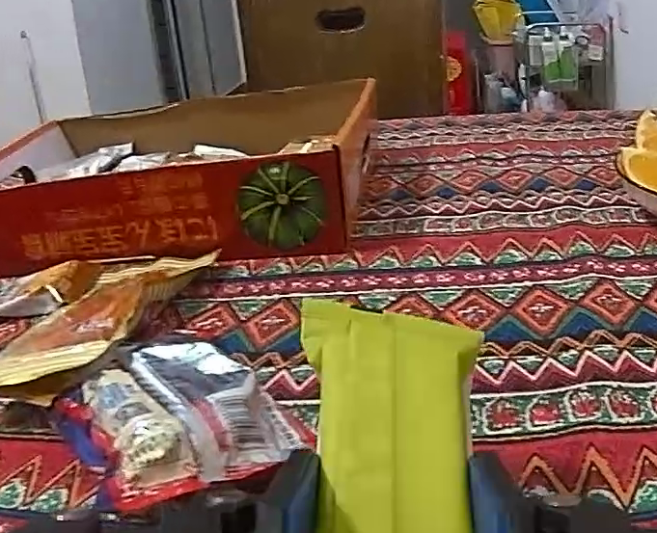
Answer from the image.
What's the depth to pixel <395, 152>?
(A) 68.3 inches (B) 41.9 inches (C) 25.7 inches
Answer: C
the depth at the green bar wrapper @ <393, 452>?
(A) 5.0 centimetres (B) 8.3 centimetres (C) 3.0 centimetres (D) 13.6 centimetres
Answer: D
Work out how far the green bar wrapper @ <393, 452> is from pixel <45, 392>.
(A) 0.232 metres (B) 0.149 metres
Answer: A
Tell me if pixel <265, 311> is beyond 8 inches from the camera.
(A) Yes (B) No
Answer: A
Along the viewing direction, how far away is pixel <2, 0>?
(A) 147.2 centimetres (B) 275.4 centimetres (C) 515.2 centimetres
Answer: B
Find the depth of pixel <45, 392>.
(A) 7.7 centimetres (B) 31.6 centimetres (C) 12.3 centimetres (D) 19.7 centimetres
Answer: B
